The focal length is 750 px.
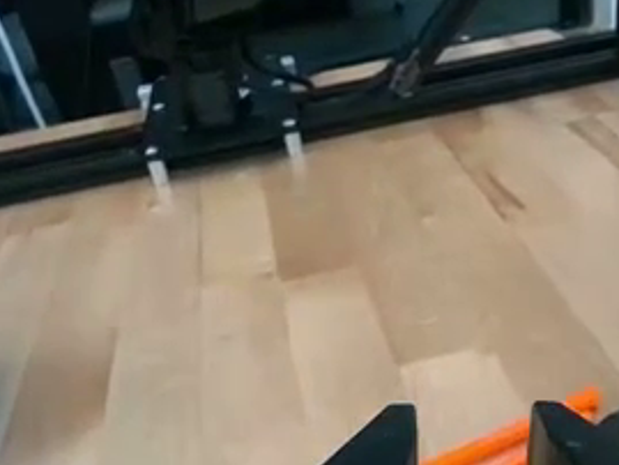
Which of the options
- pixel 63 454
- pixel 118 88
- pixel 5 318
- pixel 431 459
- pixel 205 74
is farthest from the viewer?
pixel 118 88

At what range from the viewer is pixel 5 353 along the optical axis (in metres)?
0.427

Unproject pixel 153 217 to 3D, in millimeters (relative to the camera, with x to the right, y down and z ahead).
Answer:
(-108, -9, 547)

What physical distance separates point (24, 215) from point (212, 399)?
0.987 feet

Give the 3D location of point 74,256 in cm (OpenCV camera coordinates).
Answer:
(-15.2, 1.7, 51.4)

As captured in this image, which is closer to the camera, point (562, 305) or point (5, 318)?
point (562, 305)

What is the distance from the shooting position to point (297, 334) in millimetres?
388

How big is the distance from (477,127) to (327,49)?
39.1cm

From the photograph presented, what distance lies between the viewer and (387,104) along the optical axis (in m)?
0.613

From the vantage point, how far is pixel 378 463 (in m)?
0.080

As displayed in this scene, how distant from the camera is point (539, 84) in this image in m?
0.625

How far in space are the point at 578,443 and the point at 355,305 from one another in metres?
0.318

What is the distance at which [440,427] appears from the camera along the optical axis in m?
0.309

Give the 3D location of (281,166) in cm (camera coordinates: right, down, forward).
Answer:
(-1.9, -4.9, 58.6)

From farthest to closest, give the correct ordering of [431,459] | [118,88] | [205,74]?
[118,88] → [205,74] → [431,459]

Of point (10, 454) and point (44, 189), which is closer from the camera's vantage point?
point (10, 454)

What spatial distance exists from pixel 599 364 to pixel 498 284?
8.4 cm

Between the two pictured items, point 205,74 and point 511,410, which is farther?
point 205,74

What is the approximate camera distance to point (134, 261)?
49.2 centimetres

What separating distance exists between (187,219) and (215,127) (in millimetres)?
110

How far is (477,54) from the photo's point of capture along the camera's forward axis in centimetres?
68.7

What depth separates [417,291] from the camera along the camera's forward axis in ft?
1.318

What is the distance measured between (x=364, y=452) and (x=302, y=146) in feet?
1.758
